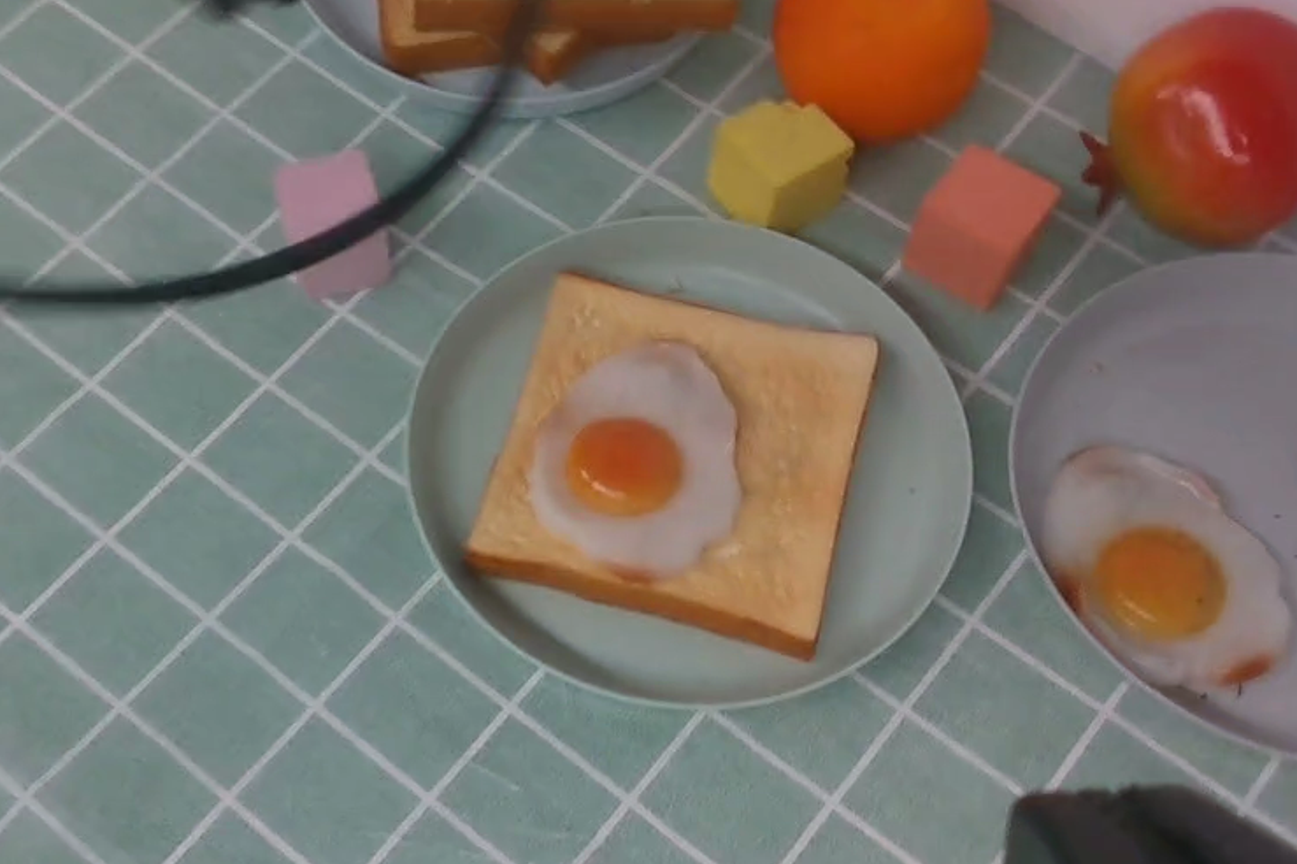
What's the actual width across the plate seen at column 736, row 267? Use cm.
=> 18.8 cm
